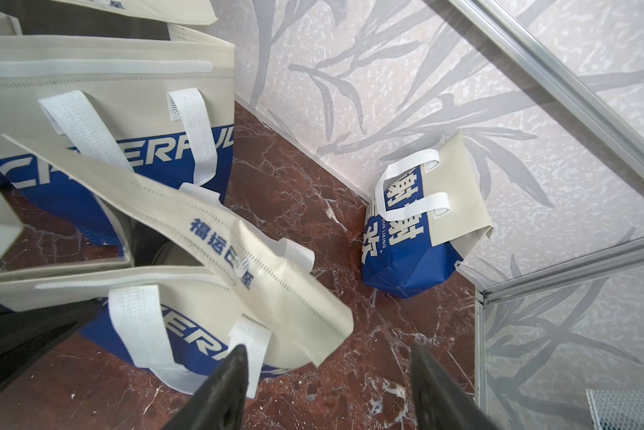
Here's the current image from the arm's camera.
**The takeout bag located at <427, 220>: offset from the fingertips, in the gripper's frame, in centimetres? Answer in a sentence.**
The TCP reaches the takeout bag located at <427, 220> after a tool-frame translation of 15.4 cm right, 8.6 cm down and 27.7 cm forward.

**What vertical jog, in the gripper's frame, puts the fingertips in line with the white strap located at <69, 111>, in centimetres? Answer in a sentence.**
The up/down move of the end effector in its own frame that lines it up with the white strap located at <69, 111> is 7.3 cm up.

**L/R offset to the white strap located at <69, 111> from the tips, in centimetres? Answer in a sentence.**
The horizontal offset in the image from the tool tip to the white strap located at <69, 111> is 20.1 cm left.

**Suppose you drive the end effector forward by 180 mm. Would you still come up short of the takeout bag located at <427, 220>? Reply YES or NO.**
YES

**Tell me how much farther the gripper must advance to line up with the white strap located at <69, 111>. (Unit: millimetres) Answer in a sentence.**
Ignoring sideways offset, the white strap located at <69, 111> is ahead of the fingertips along the tool axis by 136 mm.

